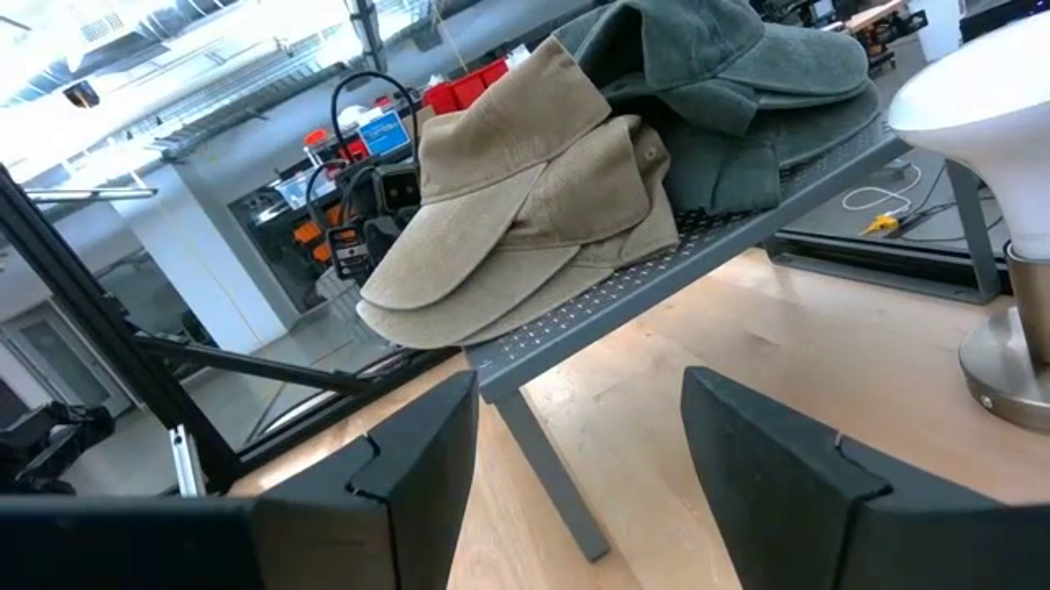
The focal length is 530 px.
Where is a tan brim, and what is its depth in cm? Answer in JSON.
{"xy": [453, 231], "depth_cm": 33.3}
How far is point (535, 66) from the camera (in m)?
0.313
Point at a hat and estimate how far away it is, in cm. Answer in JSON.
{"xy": [588, 204], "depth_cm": 31.5}
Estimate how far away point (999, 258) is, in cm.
35.8
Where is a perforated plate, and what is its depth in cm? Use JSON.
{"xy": [519, 354], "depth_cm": 29.2}
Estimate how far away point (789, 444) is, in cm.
7.1
